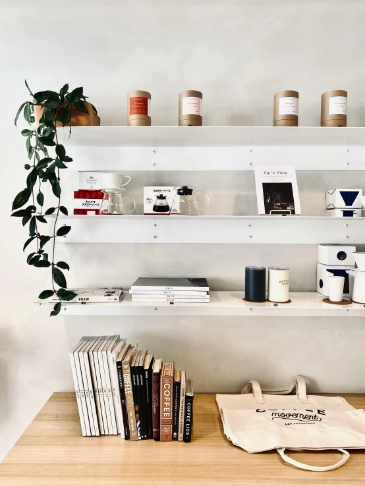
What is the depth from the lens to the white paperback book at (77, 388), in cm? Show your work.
Edge pixels: (77, 343), (82, 435)
True size parallel to the image plane ≈ 32.6 cm
Size in pixels = sqrt((82 - 77)^2 + (435 - 343)^2) = 92 px
Focal length ≈ 380 px
Depth = focal length * true size / size in pixels = 380 * 32.6 / 92 = 134.7 cm
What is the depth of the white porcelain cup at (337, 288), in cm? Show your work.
Edge pixels: (336, 276), (334, 302)
True size parallel to the image plane ≈ 10.0 cm
Size in pixels = sqrt((336 - 334)^2 + (302 - 276)^2) = 26 px
Depth = focal length * true size / size in pixels = 380 * 10.0 / 26 = 146.2 cm
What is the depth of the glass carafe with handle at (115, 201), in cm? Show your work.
Edge pixels: (101, 204), (135, 204)
True size parallel to the image plane ≈ 13.1 cm
Size in pixels = 135 - 101 = 34 px
Depth = focal length * true size / size in pixels = 380 * 13.1 / 34 = 146.4 cm
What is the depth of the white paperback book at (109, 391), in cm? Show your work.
Edge pixels: (110, 336), (110, 433)
True size parallel to the image plane ≈ 34.2 cm
Size in pixels = 433 - 336 = 97 px
Depth = focal length * true size / size in pixels = 380 * 34.2 / 97 = 134.0 cm
